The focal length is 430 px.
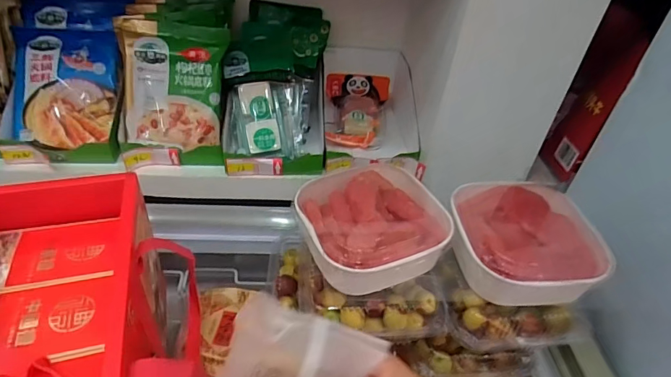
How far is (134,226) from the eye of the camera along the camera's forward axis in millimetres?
480

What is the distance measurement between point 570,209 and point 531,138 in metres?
0.208

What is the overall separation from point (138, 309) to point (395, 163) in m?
0.473

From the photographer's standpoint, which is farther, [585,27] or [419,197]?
[585,27]

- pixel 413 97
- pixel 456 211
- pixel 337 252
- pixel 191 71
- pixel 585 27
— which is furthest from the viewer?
pixel 413 97

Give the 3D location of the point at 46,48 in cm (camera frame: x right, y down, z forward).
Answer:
(-50.0, -24.2, 73.9)

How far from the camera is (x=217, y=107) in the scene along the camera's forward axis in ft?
2.432

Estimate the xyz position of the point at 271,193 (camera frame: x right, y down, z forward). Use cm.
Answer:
(-11.1, 0.8, 74.2)

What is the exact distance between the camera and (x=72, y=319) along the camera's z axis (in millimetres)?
438

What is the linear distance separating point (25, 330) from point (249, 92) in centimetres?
47.3

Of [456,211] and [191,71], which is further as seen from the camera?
[191,71]

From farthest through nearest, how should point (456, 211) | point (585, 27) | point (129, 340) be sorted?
point (585, 27), point (456, 211), point (129, 340)

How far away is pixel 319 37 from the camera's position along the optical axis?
2.684 ft

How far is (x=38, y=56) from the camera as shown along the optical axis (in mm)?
730

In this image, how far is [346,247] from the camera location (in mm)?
477

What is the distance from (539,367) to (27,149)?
85.9cm

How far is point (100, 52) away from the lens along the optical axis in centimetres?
75.6

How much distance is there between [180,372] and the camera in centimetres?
37.2

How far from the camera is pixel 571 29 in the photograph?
608 mm

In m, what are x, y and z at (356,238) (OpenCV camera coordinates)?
(0.023, 0.057, 0.484)

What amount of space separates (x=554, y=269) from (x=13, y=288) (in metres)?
0.590

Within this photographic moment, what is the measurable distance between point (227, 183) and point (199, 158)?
2.65 inches

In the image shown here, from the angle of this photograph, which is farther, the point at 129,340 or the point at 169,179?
the point at 169,179
